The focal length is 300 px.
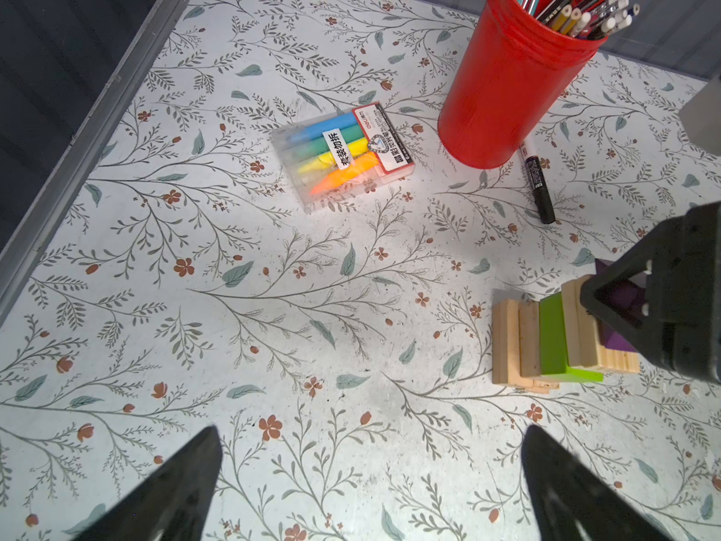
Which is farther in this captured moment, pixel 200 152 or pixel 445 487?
pixel 200 152

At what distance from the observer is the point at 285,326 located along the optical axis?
29.4 centimetres

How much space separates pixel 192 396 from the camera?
0.268 metres

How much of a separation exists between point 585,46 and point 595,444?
13.11 inches

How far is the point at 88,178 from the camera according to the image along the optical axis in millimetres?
324

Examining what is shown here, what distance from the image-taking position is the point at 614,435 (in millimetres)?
289

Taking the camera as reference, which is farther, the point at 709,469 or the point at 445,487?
the point at 709,469

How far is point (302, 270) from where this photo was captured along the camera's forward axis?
12.35 inches

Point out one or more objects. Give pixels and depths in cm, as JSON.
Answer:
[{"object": "green block", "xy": [552, 332], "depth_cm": 23.7}, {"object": "black marker", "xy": [537, 183], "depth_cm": 36.3}]

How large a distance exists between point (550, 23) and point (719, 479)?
1.406ft

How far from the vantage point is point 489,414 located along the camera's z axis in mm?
285

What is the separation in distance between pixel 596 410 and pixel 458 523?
17.3 centimetres

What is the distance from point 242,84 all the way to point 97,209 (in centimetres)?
20.9

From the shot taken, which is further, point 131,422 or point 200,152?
point 200,152

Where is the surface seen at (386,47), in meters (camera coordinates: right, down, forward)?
(0.038, -0.294, 0.429)

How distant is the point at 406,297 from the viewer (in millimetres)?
314

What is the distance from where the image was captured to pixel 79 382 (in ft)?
0.867

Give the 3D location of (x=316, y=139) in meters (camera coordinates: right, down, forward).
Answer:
(-0.049, -0.137, 0.344)
